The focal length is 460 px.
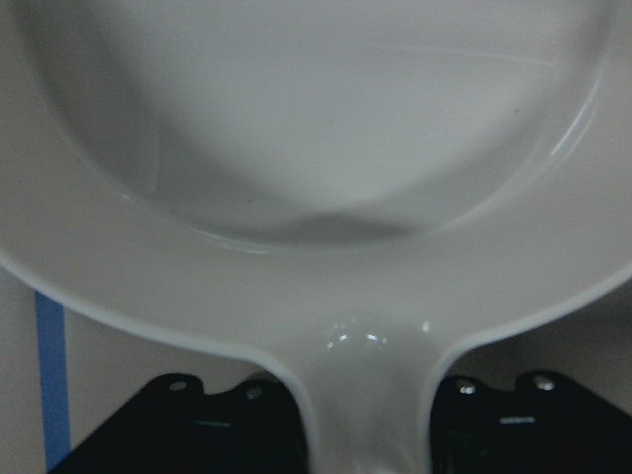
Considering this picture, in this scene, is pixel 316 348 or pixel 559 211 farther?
pixel 559 211

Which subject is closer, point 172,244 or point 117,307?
point 117,307

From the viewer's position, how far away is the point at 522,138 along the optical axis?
0.544ft

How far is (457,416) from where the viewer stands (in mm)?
100

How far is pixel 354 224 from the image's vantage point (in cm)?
16.6

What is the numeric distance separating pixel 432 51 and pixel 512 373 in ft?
0.41

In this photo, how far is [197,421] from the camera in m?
0.10

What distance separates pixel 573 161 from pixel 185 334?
0.14 metres

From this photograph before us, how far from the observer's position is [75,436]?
17.5cm

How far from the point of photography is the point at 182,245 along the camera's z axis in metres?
0.16

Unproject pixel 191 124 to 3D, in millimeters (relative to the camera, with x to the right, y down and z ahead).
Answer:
(-45, -38, 156)

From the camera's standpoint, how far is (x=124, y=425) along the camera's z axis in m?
0.09

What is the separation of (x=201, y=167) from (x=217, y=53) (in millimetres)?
38

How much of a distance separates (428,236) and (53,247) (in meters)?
0.12

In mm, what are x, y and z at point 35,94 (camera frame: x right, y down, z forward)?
(-93, -45, 148)

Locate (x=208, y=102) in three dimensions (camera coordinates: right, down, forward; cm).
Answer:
(-3.9, -4.5, 15.5)

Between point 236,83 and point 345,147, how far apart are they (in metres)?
0.04

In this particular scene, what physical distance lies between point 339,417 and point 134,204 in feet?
0.32

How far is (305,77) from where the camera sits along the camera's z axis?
15.6 cm

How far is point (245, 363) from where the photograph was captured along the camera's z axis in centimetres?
17.3

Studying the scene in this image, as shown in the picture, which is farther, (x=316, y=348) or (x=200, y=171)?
(x=200, y=171)
